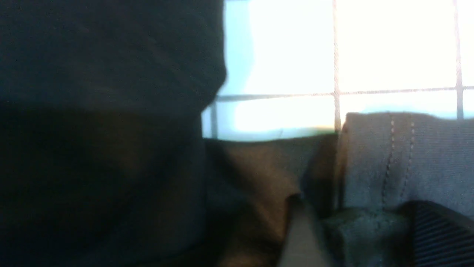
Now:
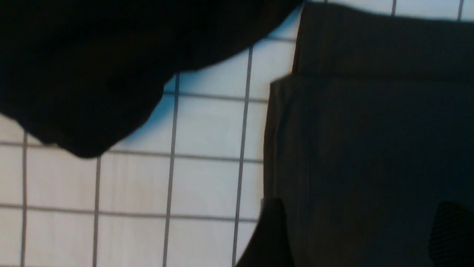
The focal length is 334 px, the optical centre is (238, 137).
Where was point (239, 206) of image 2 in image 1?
out of view
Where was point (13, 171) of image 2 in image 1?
out of view
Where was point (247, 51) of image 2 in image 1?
out of view
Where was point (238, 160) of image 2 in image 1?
out of view
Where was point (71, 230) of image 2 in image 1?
out of view
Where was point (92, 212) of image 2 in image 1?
out of view
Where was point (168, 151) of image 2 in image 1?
out of view
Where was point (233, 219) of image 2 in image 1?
out of view
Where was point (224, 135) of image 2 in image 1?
out of view
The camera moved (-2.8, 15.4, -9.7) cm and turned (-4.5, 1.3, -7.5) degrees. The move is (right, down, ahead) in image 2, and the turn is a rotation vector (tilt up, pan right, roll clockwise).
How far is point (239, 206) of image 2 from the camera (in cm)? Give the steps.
In image 1: out of view, so can't triangulate
Depth by eye ≈ 23.2 cm
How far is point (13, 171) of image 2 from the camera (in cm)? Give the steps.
In image 1: out of view, so can't triangulate
Depth by eye ≈ 22.1 cm
